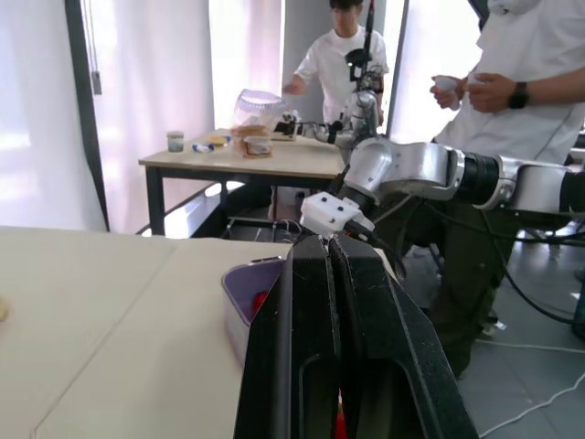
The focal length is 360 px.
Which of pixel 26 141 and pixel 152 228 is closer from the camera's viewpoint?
pixel 26 141

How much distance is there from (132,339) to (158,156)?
1059 millimetres

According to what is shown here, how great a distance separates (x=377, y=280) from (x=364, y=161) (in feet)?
1.140

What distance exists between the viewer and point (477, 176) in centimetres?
38.7

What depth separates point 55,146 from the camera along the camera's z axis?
1010 millimetres

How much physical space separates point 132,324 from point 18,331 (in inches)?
5.03

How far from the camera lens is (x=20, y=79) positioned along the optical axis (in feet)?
2.920

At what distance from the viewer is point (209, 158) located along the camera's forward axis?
1.388 meters

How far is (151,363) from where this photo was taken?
0.385m

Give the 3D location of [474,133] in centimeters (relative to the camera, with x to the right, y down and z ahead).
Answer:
(48.6, -23.1, 95.7)

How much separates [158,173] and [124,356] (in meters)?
1.016

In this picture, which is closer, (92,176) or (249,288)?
(249,288)

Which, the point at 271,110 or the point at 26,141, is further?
the point at 271,110

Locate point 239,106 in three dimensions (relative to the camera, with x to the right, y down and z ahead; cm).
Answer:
(-19.8, -41.7, 131.7)

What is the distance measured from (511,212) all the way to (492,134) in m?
0.636

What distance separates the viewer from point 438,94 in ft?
3.209

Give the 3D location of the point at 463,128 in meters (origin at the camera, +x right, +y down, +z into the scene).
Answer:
(0.465, -0.251, 0.976)

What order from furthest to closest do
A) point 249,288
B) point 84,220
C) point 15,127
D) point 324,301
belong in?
point 84,220, point 15,127, point 249,288, point 324,301

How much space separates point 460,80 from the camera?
0.969m

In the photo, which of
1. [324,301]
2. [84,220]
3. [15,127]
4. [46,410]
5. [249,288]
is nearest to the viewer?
[324,301]

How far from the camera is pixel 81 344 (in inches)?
16.08

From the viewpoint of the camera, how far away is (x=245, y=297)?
17.38 inches
